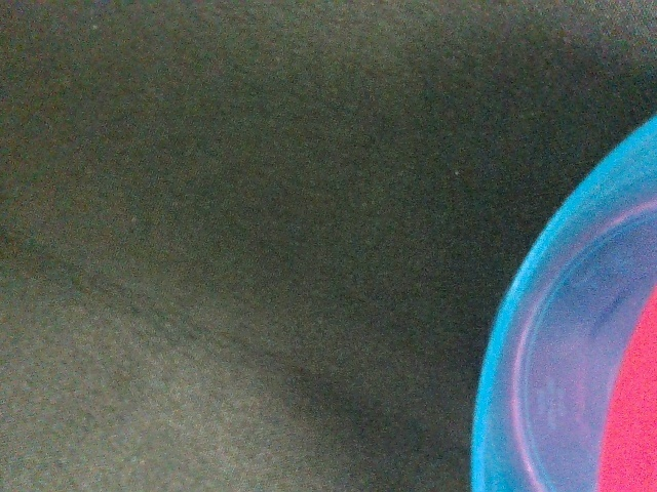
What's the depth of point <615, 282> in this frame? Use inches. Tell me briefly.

About 5 inches.

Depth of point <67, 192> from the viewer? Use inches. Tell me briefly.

Around 5 inches.

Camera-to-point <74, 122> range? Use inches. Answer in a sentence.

Its depth is about 5 inches.

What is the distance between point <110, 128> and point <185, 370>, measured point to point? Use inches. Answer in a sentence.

It comes to 2 inches.

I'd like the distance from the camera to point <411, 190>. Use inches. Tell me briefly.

Looks like 5 inches.

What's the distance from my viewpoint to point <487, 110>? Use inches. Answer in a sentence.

That's 5 inches.

